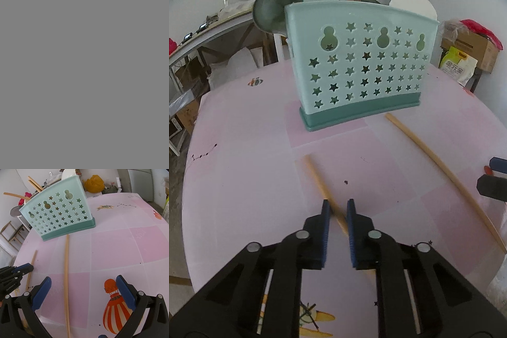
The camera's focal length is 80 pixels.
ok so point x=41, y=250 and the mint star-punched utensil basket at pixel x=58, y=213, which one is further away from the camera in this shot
My answer is point x=41, y=250.
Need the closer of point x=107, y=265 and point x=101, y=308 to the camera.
The nearer one is point x=101, y=308.
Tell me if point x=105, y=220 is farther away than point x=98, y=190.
No.
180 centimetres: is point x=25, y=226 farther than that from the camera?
No.
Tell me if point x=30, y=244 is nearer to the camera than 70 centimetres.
Yes.
